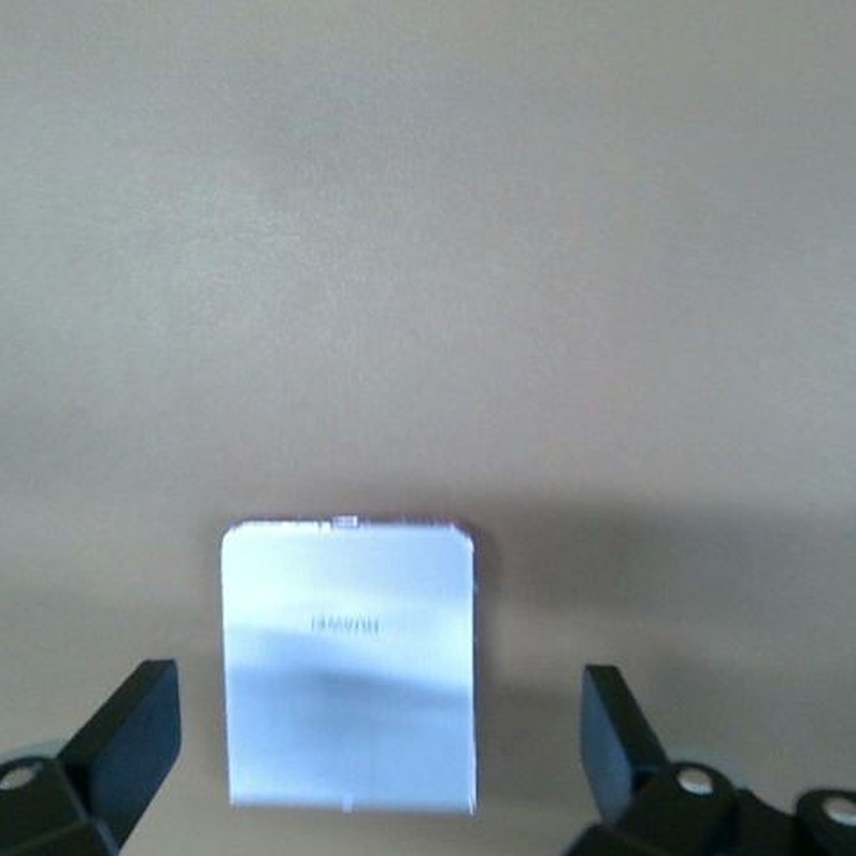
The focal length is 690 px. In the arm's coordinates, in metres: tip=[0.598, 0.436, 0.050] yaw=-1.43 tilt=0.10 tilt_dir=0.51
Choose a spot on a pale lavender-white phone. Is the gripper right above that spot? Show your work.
Pale lavender-white phone: at (350, 664)
Going straight down, the gripper lands at: (398, 637)
Offset right in the picture ≈ -0.013 m
Offset up in the picture ≈ -0.007 m
Picture right, in the arm's axes = (cos(yaw), sin(yaw)) = (cos(-1.43), sin(-1.43)) = (0.140, -0.990)
Picture up, in the arm's axes = (-sin(yaw), cos(yaw)) = (0.990, 0.140)
Move = offset right * picture right + offset up * picture up = -0.013 * (0.140, -0.990) + (-0.007) * (0.990, 0.140) = (-0.009, 0.012) m
Target = tip + move = (0.598, 0.436) + (-0.009, 0.012) = (0.589, 0.448) m
Distance to move = sqrt((-0.009)^2 + 0.012^2) = 0.015 m
Lined up (within 0.02 m)? 0.015 < 0.02, so yes
